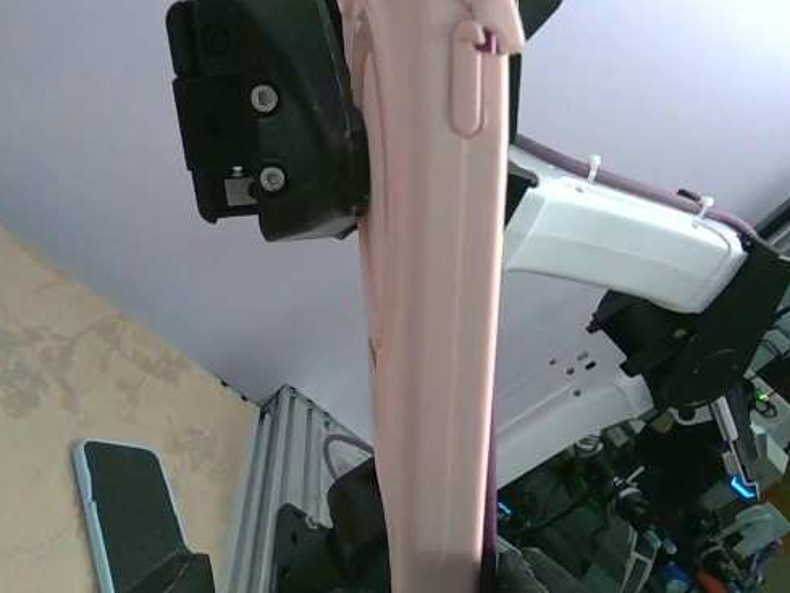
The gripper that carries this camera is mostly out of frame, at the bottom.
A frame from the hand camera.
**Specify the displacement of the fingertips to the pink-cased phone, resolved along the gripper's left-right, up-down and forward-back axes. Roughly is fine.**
0 inches to the right, 3 inches up, 0 inches forward

